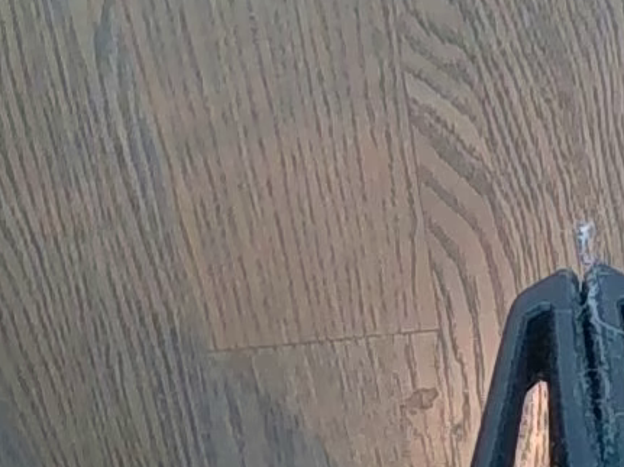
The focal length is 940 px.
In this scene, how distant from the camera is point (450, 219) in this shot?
1.498 ft

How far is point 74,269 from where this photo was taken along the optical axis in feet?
1.66

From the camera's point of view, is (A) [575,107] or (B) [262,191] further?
(B) [262,191]

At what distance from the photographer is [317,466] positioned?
1.686ft

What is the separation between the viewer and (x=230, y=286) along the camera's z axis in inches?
19.37

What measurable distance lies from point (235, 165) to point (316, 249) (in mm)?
55

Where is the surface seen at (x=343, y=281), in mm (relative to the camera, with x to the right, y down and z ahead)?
(17, 25, 479)

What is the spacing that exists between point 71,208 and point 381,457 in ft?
0.66

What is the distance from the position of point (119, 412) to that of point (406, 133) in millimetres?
221

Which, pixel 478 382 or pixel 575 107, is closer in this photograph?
pixel 575 107

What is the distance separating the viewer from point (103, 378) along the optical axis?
0.52 m

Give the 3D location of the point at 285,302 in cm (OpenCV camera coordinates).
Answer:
(-1.2, 3.7, 48.9)

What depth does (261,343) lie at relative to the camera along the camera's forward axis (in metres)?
0.50

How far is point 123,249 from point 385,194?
0.14 m

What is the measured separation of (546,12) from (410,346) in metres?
0.18

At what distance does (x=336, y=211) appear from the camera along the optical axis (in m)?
0.47

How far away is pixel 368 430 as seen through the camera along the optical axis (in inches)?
19.71

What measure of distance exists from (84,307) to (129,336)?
2.6 cm

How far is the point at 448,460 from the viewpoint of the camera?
498mm

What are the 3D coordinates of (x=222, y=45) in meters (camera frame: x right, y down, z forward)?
(-0.038, -0.084, 0.456)
